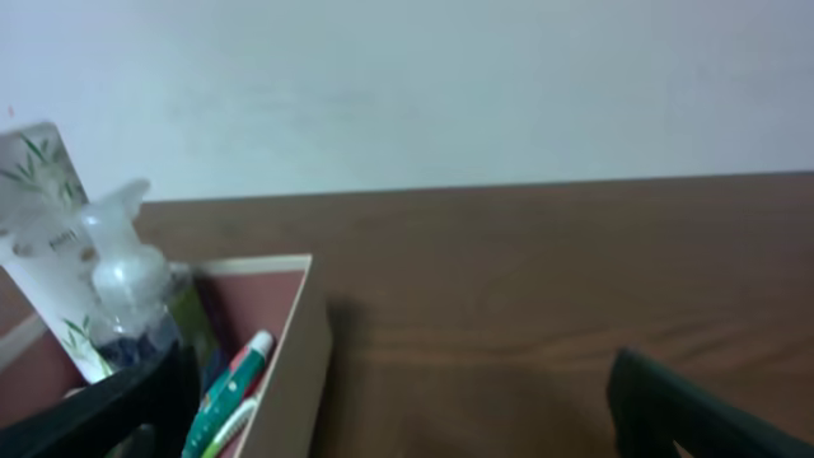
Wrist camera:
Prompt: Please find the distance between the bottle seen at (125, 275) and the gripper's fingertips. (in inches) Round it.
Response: 9 inches.

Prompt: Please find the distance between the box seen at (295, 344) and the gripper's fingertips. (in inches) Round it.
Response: 7 inches.

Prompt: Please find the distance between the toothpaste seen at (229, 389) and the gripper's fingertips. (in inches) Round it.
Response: 10 inches.

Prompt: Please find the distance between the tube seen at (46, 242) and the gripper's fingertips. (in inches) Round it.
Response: 11 inches.

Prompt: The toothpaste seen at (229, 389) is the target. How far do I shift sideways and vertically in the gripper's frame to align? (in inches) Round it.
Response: Left: 5 inches, then down: 6 inches.

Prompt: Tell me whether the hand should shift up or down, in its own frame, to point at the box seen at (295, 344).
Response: Down.

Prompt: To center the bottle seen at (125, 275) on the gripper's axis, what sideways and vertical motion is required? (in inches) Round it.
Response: Left: 7 inches, then down: 2 inches.

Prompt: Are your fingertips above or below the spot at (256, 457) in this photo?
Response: Above.

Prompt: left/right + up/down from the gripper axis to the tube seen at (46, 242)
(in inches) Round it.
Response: Left: 9 inches, then down: 2 inches.

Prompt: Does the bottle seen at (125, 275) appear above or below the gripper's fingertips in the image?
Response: Above.

